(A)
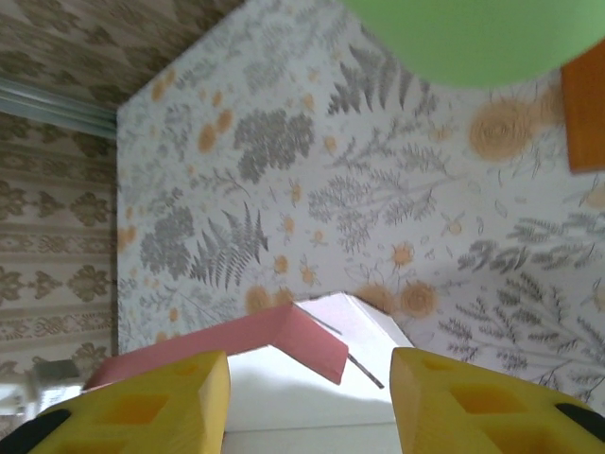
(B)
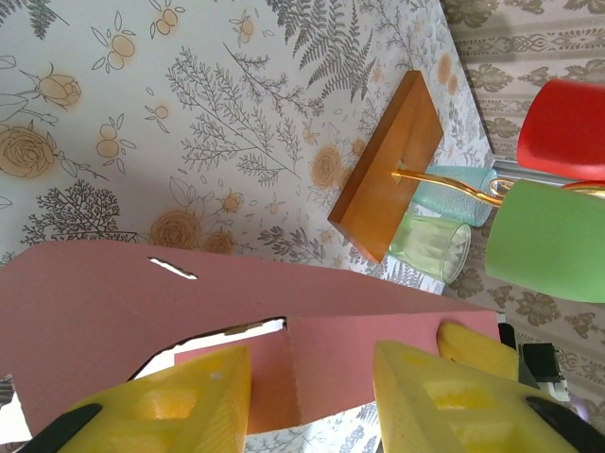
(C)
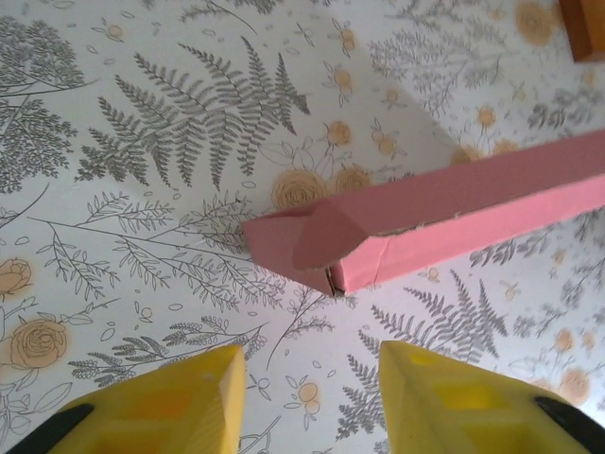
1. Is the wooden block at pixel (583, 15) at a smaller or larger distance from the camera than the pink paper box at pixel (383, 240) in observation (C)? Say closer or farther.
farther
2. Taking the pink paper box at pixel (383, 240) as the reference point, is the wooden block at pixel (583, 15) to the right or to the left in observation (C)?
right
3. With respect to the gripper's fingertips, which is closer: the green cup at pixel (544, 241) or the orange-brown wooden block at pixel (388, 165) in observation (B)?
green cup
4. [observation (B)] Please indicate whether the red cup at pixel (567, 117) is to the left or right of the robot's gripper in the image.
right
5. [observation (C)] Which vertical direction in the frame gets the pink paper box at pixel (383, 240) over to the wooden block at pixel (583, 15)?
up
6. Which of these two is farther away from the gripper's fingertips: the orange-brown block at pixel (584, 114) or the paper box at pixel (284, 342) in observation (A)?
orange-brown block
